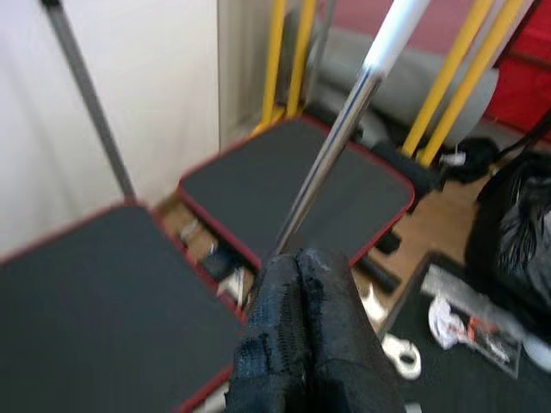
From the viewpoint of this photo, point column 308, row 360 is 2.5 inches away.
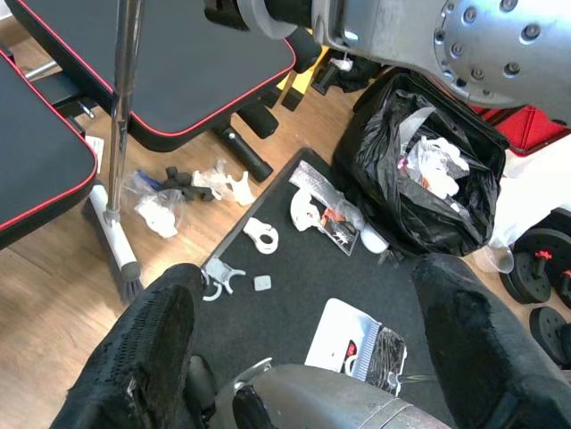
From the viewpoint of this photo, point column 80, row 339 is 24.8 inches away.
